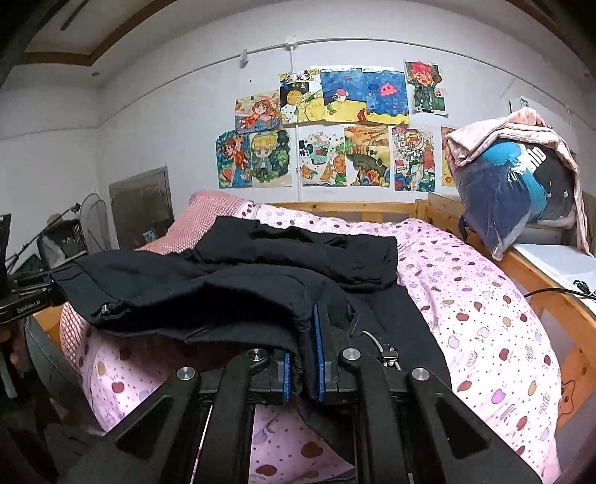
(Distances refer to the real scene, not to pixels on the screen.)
Operator: What is the direct line distance between the spot at pixel (237, 159) and the spot at pixel (419, 245)? Round it.
Robot: Straight-line distance, the spot at pixel (237, 159) to the spot at pixel (419, 245): 1.2m.
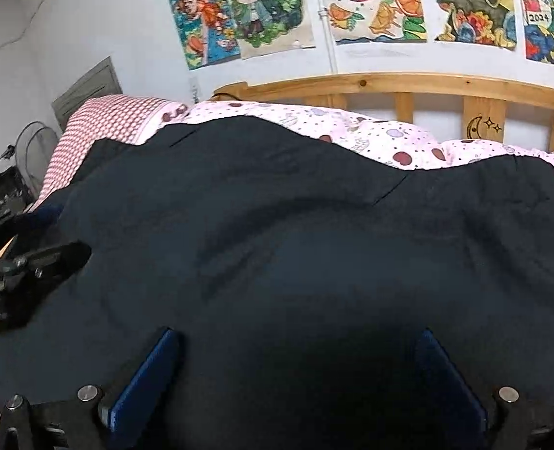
Operator: What is the direct line distance between the spot at pixel (176, 418) and the spot at pixel (424, 409)? Round it.
Robot: Straight-line distance, the spot at pixel (176, 418) to the spot at pixel (424, 409): 0.1m.
